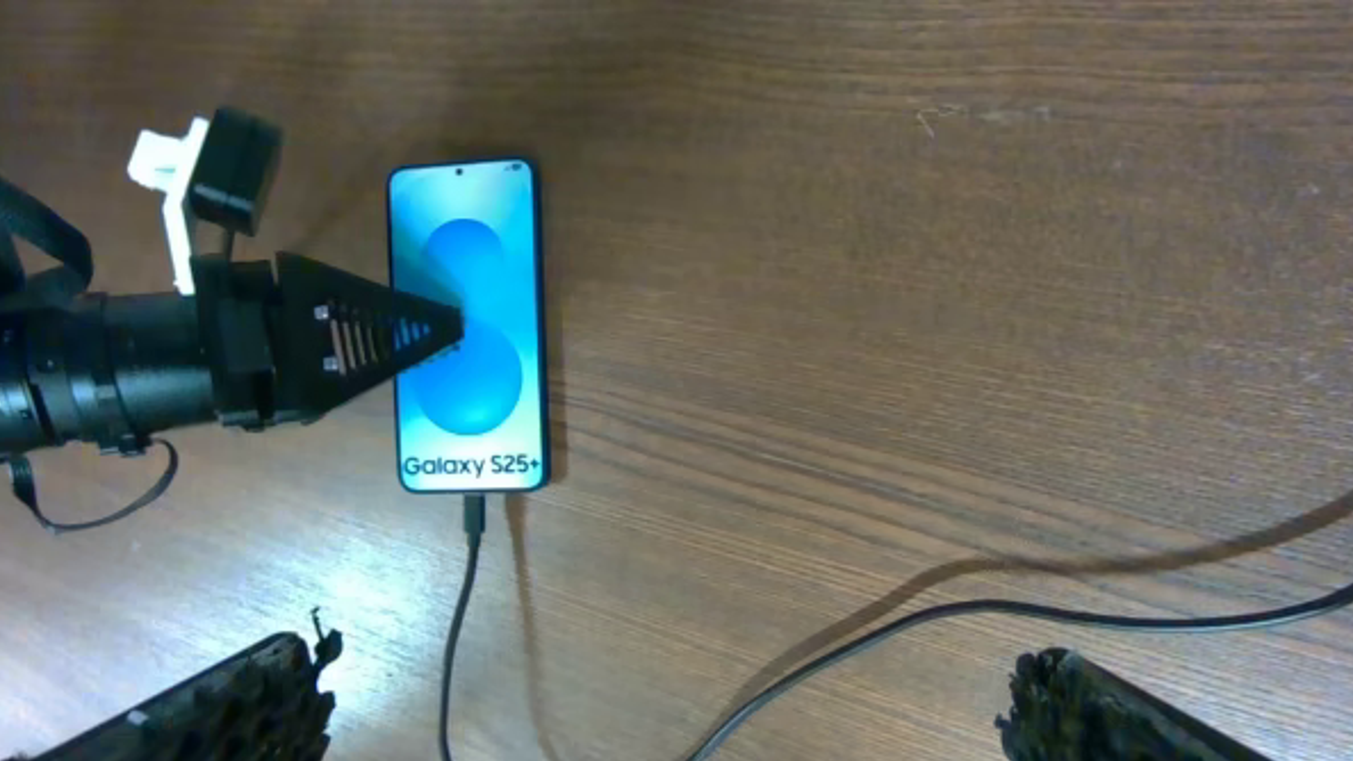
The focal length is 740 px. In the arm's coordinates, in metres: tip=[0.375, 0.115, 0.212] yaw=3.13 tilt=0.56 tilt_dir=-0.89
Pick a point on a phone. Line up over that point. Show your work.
Phone: pixel (463, 203)
Where the gripper would land: (880, 492)
Gap right in the picture ≈ -0.197 m
Gap up in the picture ≈ 0.133 m
Picture right, in the arm's axes = (cos(yaw), sin(yaw)) = (cos(3.13), sin(3.13)) = (-1.000, 0.012)
Picture up, in the arm's axes = (-sin(yaw), cos(yaw)) = (-0.012, -1.000)
Move = gap right × picture right + gap up × picture up = -0.197 × (-1.000, 0.012) + 0.133 × (-0.012, -1.000) = (0.195, -0.135) m
Target = tip + move = (0.375, 0.115) + (0.195, -0.135) = (0.570, -0.020) m
Length of the move = √(0.195² + (-0.135)²) = 0.237 m
Lined up to begin with (within 0.02 m)? 0.237 ≥ 0.02, so no
